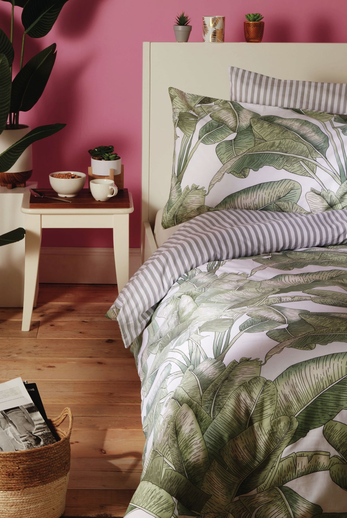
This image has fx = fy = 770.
[INFO] farther from viewpoint point 278,207 vs the wooden pot stand near 110,176: the wooden pot stand near 110,176
[INFO] camera range to the dark wood table top near 80,201: 9.2 feet
[INFO] distance camera to point 302,191: 8.1 feet
[INFO] the white bowl near 67,184 distance to camera: 9.2 feet
[INFO] range to the metal spoon near 44,196: 9.3 feet
[INFO] the cream table leg near 31,265 depth: 9.2 feet
[INFO] distance from camera to point 84,213: 9.1 feet
